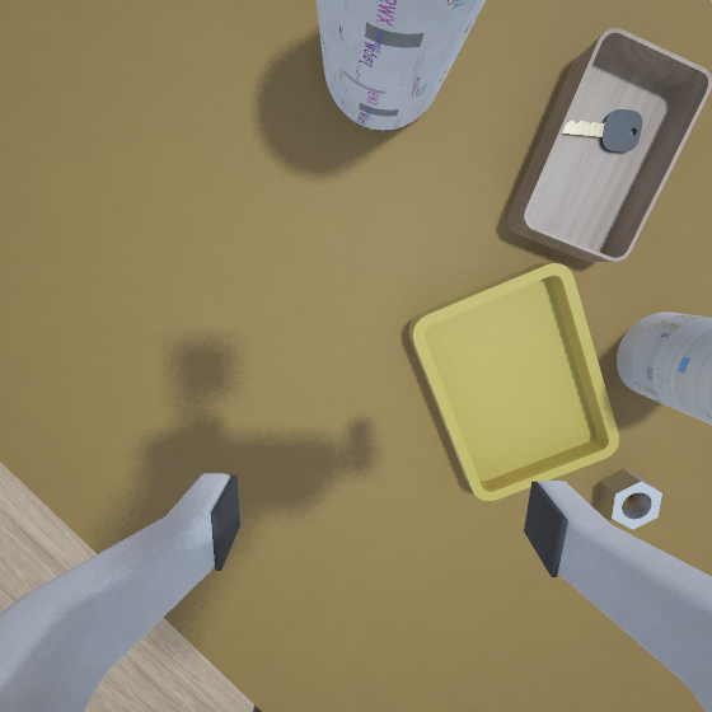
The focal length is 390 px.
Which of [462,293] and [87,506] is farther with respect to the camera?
[87,506]

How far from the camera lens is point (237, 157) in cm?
22.7

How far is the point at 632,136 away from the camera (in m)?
0.224

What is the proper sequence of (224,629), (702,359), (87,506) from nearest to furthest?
(702,359)
(87,506)
(224,629)

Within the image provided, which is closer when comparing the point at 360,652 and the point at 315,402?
the point at 315,402

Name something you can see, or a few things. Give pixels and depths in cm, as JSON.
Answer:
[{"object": "key", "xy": [610, 130], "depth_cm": 22.3}, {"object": "tray", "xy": [516, 380], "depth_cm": 25.8}, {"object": "nut", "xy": [635, 506], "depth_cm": 27.6}]

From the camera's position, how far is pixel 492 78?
221 millimetres

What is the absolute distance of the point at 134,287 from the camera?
0.242 m

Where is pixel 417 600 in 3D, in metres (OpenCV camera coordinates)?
(0.047, 0.187, 0.298)

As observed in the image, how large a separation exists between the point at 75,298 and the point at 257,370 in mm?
119

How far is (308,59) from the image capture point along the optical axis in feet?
0.710

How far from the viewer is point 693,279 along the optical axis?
0.249 metres

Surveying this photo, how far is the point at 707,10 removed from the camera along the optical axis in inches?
8.49

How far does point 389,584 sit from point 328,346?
18.8 cm

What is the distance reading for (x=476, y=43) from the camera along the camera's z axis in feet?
0.711

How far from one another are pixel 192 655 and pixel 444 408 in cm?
123.2

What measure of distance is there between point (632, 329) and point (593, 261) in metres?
0.055

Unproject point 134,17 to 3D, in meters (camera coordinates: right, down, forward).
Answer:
(-0.119, -0.182, 0.210)
